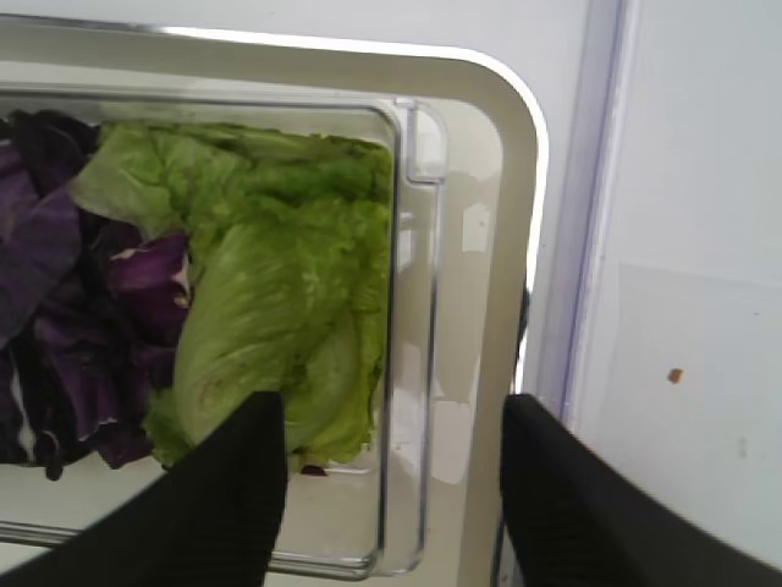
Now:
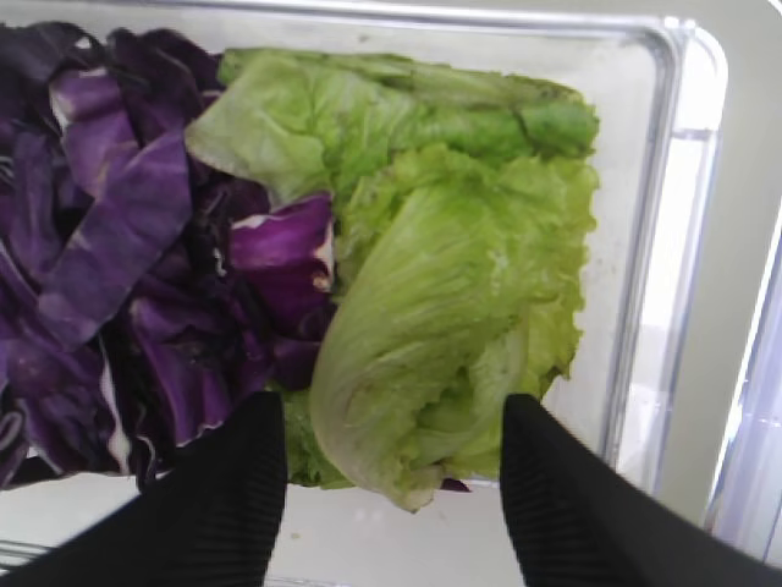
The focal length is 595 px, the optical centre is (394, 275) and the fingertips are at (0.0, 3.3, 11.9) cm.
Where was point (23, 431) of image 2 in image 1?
out of view
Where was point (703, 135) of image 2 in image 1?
[434, 181]
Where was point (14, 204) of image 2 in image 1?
out of view
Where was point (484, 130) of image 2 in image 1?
[295, 179]
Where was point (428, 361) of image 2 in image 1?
[263, 360]
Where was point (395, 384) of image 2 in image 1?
[239, 379]
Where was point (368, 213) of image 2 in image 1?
[199, 244]
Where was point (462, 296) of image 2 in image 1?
[281, 307]
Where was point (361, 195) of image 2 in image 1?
[201, 230]
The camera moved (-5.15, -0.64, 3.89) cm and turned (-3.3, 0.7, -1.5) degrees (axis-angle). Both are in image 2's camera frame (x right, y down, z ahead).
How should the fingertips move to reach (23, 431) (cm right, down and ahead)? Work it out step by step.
Same point in image 1: out of view, so can't triangulate
Depth ≈ 16.6 cm
Right of the camera ≈ -10.2 cm
Down from the camera ≈ 4.3 cm
From the fingertips = (right, down, depth) - fingertips = (-10.2, 4.3, 16.6) - (0.0, 3.3, 11.9) = (-10.2, 1.0, 4.7) cm
Between the fingers? no
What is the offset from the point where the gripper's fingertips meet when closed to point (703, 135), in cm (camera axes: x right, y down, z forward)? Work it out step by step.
Same point in image 1: (434, 181)
Lens distortion: small
With the camera's turn undone = (434, 181) rotated by (3.3, -0.7, 1.5) degrees = (430, 147)
Parallax in x = 430 - 703 = -273 px
Pixels from centre = 430 - 394 = 36 px
Depth = (focal length * move right - pixels from centre * move ahead) / parallax = (595 * (-5.15) - 36 * 3.89) / (-273) = (-3064.25 - 140.04) / (-273) = -3204.29 / (-273) = 11.7 cm
Right of the camera = (x - centre x) * depth / focal length = (703 - 394) * 11.7 / 595 = 6.1 cm
Down from the camera = (y - centre y) * depth / focal length = (135 - 275) * 11.7 / 595 = -2.8 cm
From the fingertips = (right, down, depth) - fingertips = (6.1, -2.8, 11.7) - (0.0, 3.3, 11.9) = (6.1, -6.1, -0.2) cm
Between the fingers? no
